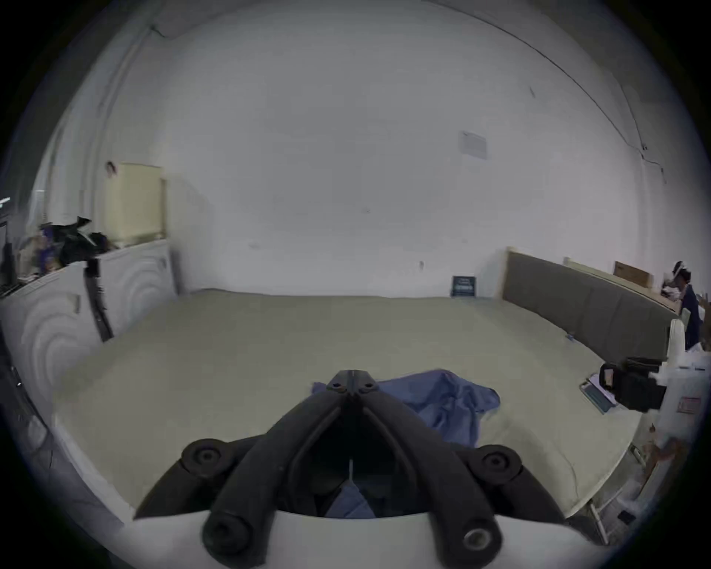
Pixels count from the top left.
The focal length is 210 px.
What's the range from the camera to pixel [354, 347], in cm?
68.5 cm
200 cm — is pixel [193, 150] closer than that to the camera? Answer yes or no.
Yes
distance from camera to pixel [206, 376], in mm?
464 mm
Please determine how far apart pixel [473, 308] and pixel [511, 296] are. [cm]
33.8 cm
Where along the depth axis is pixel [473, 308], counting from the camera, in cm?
102.0 cm
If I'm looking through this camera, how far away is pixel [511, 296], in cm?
106.9 cm
